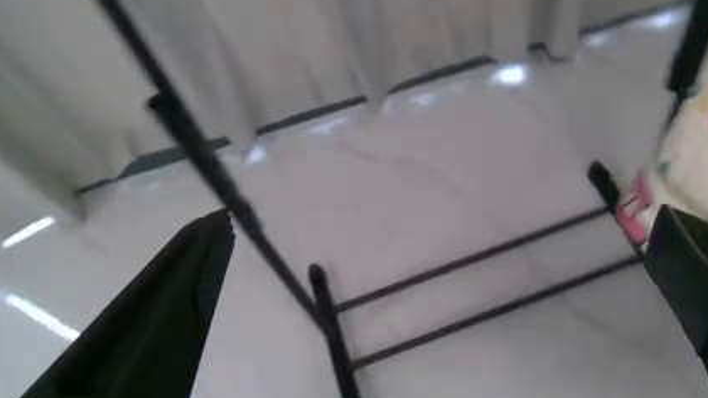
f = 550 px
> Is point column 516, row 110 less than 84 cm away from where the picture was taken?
no
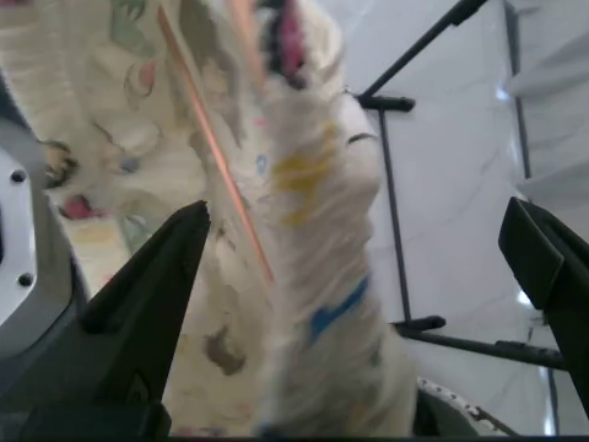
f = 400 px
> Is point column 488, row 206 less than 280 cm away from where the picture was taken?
yes
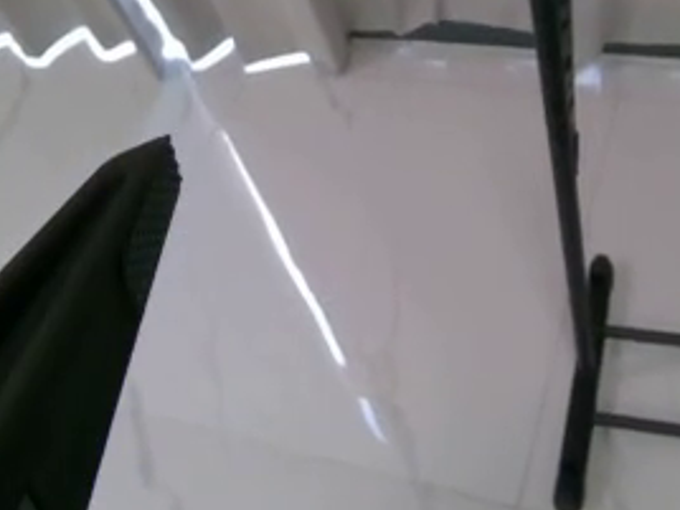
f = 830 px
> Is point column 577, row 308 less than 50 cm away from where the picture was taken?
no
